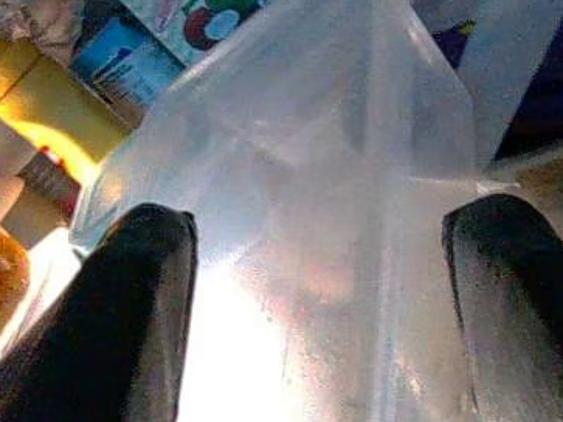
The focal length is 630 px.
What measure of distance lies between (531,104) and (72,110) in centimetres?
21.1

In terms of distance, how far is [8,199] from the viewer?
31.9cm

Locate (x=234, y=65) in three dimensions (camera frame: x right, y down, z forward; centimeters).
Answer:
(-1.4, -4.3, 18.5)

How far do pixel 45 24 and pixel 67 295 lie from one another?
31.8cm

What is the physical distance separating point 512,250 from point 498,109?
96mm

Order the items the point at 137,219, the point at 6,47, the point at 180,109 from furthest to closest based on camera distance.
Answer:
the point at 6,47 > the point at 180,109 > the point at 137,219

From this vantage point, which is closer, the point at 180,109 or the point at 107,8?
the point at 180,109

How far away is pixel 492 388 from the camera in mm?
84

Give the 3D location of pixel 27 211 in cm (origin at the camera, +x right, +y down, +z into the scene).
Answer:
(-13.4, 0.0, 32.9)

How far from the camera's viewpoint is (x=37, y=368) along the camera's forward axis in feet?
0.207

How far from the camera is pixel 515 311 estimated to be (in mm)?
75

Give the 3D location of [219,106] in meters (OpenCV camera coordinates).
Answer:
(-0.019, -0.033, 0.193)

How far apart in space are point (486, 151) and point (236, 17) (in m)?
0.177

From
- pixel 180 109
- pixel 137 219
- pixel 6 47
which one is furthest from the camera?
pixel 6 47

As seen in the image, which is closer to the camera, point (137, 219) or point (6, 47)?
point (137, 219)

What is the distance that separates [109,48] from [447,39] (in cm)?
19.9

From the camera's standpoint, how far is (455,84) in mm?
162

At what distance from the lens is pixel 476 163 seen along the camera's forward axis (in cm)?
15.8

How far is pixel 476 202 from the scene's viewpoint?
0.334ft

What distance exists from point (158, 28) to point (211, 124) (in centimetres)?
12.8

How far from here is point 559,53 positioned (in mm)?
164

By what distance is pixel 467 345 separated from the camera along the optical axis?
9.5 cm
